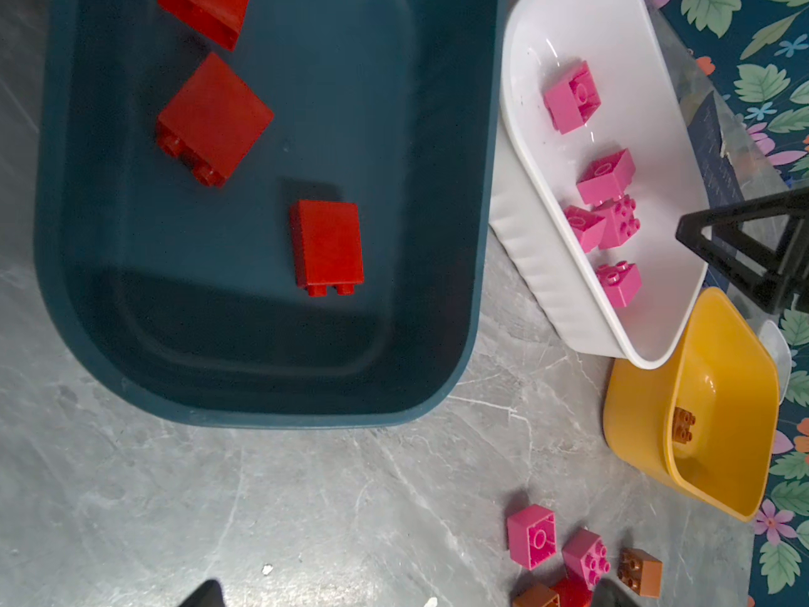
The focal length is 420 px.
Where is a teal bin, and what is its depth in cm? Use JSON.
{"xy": [258, 350], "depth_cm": 20.7}
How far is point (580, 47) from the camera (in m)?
0.313
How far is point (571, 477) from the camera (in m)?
0.362
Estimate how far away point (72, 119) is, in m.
0.119
